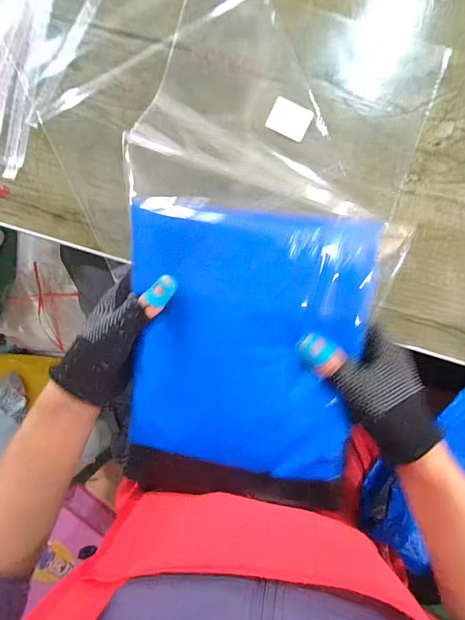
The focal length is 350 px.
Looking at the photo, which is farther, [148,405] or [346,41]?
[346,41]

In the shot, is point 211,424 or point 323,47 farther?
point 323,47

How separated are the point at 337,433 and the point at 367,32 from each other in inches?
14.75

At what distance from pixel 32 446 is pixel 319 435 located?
238 mm

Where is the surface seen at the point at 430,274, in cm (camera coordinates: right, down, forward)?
(19.8, -3.3, 34.8)

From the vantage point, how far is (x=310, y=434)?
274 mm

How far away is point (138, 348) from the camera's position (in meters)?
0.30

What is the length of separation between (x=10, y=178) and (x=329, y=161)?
0.33 m

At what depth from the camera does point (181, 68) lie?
0.38 metres

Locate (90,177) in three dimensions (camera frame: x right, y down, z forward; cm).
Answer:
(-14.8, -13.5, 39.0)

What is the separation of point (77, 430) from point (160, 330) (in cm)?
11.5

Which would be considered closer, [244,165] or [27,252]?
[244,165]

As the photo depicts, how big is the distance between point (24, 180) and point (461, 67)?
446 mm

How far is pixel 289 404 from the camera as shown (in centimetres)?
27.9

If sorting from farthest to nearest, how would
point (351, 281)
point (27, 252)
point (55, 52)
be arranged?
point (27, 252) > point (55, 52) > point (351, 281)

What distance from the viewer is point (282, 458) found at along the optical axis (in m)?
0.28

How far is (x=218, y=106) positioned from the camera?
0.37 metres

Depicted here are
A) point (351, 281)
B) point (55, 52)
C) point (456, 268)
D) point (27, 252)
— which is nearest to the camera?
point (351, 281)

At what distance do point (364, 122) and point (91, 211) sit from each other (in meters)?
0.29

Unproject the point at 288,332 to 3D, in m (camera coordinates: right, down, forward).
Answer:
(0.046, 0.020, 0.284)

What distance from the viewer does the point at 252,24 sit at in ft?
1.22

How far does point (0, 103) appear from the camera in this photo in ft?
1.29

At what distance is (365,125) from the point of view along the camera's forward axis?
35.7cm
